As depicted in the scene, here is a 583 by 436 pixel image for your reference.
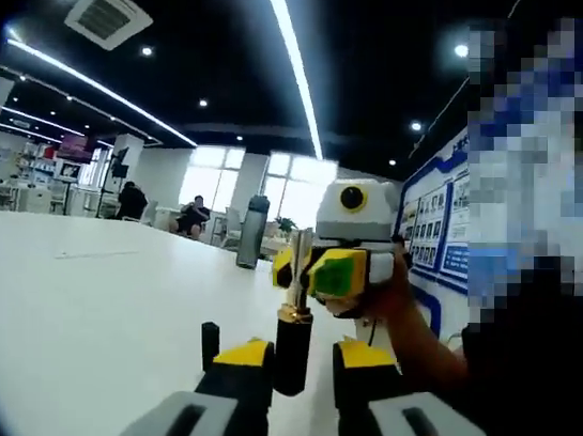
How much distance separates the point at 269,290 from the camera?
20.16 inches

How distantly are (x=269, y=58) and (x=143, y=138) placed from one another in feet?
16.25

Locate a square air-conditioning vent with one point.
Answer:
[106, 13]

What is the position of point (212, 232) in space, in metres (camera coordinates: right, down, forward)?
(-1.731, 0.297, 4.713)

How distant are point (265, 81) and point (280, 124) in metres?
1.28

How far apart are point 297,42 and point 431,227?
2581 mm

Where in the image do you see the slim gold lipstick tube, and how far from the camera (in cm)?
(298, 271), 10.4 cm

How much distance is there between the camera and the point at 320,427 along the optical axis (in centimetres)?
12.3

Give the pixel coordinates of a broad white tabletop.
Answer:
(85, 307)

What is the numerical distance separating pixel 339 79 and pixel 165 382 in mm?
3105

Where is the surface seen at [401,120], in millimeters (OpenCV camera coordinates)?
(1633, -1513, 2888)

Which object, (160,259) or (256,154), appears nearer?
(160,259)

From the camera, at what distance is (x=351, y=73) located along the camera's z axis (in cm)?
227.1

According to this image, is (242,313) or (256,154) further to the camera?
(256,154)

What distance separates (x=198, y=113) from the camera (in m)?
4.05

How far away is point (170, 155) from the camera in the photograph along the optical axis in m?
5.46

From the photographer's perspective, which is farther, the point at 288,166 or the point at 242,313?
the point at 288,166

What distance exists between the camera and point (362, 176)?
189.39 inches

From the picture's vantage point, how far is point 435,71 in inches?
66.56

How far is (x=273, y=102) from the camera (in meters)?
3.37
